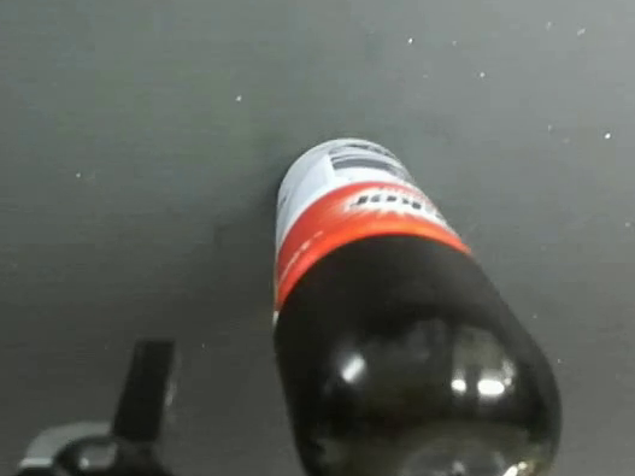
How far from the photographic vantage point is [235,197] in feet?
1.115

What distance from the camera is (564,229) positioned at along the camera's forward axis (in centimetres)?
35.0

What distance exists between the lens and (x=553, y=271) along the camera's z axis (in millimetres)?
354

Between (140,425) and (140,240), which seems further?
(140,240)

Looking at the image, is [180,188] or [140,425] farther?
[180,188]

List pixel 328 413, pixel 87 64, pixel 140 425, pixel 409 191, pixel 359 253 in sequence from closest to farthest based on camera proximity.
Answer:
pixel 140 425 < pixel 328 413 < pixel 359 253 < pixel 409 191 < pixel 87 64

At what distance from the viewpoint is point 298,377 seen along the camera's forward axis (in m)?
0.177

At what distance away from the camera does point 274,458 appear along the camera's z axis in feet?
1.217

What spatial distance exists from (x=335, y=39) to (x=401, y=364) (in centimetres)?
19.1

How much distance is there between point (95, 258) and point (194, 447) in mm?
91

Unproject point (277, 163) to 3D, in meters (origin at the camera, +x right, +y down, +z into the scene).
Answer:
(-0.016, -0.028, 0.337)

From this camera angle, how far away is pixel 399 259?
0.186 m

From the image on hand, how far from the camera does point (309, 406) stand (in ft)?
0.559

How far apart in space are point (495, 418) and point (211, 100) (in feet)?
0.664

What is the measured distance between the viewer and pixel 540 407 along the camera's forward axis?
166 millimetres

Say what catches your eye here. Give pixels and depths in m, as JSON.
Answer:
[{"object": "cap", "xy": [418, 381], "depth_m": 0.159}]

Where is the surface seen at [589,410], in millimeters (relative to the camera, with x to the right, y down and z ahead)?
(112, 71, 371)

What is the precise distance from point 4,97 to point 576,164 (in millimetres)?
216
